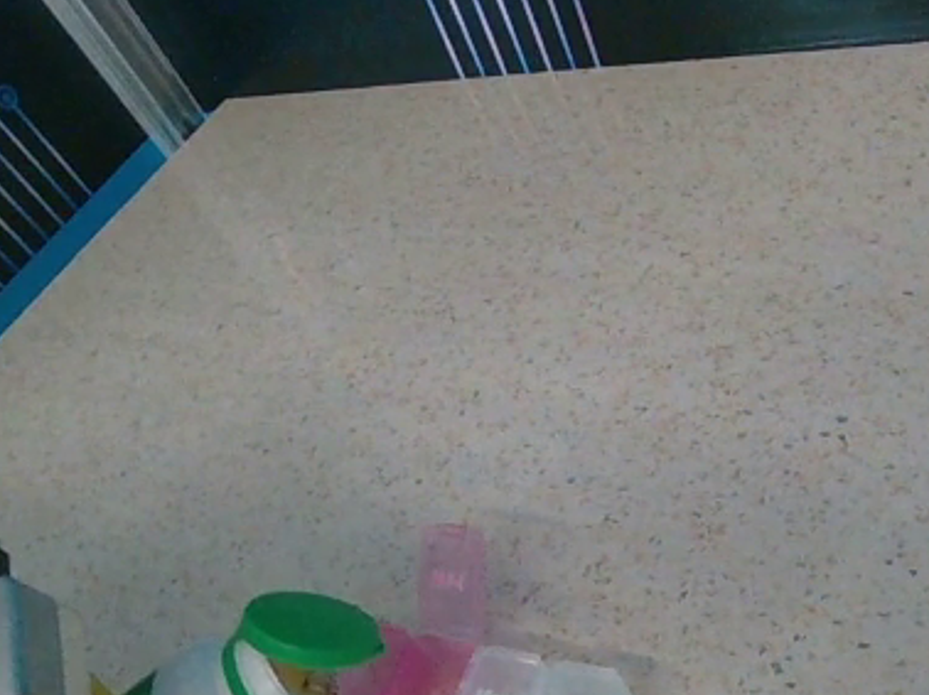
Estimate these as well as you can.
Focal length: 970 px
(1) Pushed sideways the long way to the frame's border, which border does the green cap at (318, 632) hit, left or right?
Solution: right
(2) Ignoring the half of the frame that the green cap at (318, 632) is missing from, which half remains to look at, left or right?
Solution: left
